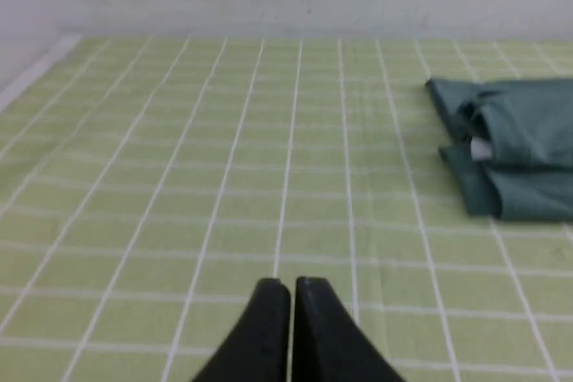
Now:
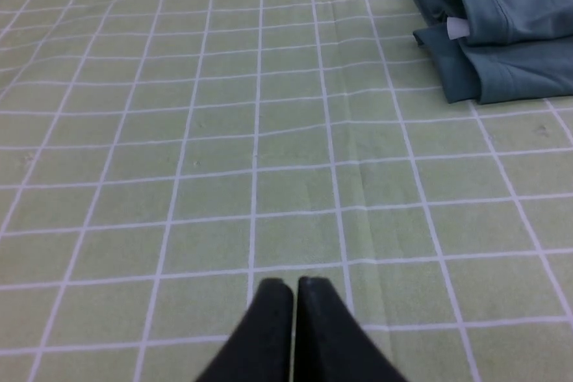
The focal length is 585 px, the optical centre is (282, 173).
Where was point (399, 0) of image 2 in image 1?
[425, 116]
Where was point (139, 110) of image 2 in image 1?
[171, 189]
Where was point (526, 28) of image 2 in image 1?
[547, 158]
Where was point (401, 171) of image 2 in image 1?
[420, 276]
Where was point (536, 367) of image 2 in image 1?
out of view
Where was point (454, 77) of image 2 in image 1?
[475, 193]
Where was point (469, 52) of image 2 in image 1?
[491, 173]
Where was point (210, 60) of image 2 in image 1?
[241, 151]
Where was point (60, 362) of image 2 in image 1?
out of view
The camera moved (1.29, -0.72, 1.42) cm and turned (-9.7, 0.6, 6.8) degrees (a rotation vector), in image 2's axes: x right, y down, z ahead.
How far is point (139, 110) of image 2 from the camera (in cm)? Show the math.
Match in image 1: (171, 189)
Lens distortion: small
Without the rotation = (171, 189) rotated by (9.7, -0.6, -6.8) degrees = (161, 103)
Disparity in x = 161 - 139 = 22 px
Pixels from centre = 161 - 282 = -121 px
Depth = (focal length · move right - pixels from centre · move ahead) / disparity = (585 · 1.29 - (-121) · 1.42) / 22 = (754.65 - (-171.82)) / 22 = 926.47 / 22 = 42.1 cm
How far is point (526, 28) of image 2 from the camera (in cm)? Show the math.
Match in image 1: (547, 158)
Lens distortion: small
Without the rotation = (547, 158) rotated by (9.7, -0.6, -6.8) degrees = (536, 26)
Disparity in x = 536 - 526 = 10 px
Pixels from centre = 536 - 282 = 254 px
Depth = (focal length · move right - pixels from centre · move ahead) / disparity = (585 · 1.29 - 254 · 1.42) / 10 = (754.65 - 360.68) / 10 = 393.97 / 10 = 39.4 cm
